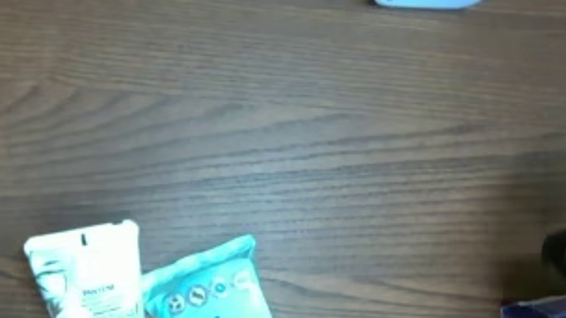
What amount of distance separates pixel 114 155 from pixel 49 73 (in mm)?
77

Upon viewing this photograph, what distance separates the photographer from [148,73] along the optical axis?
43.3cm

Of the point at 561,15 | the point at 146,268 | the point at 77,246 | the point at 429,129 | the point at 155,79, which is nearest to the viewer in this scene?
the point at 77,246

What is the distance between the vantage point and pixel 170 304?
38.4cm

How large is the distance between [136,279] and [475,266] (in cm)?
24.6

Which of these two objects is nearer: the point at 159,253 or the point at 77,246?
the point at 77,246

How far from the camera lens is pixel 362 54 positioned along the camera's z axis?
476 millimetres

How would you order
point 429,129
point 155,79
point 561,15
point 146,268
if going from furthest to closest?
point 561,15 → point 429,129 → point 155,79 → point 146,268

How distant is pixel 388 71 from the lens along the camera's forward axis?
47.9 centimetres

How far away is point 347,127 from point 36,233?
23.6 cm

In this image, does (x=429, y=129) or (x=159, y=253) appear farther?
(x=429, y=129)

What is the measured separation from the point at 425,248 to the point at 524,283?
0.256 ft

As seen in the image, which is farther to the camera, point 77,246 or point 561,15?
point 561,15

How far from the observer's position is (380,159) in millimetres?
464

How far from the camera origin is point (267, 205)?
436 millimetres

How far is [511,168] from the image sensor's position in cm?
48.8

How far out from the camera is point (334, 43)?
1.551 feet

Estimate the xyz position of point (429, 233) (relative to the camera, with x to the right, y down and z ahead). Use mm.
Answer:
(104, 54, 461)

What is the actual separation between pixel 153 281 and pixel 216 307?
4.7cm

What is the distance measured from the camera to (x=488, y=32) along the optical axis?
507mm

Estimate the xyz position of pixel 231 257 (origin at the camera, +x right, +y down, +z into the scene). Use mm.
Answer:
(-36, 66, 408)

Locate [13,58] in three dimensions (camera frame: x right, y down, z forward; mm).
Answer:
(-194, -72, 411)

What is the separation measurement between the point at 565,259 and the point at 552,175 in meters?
0.123
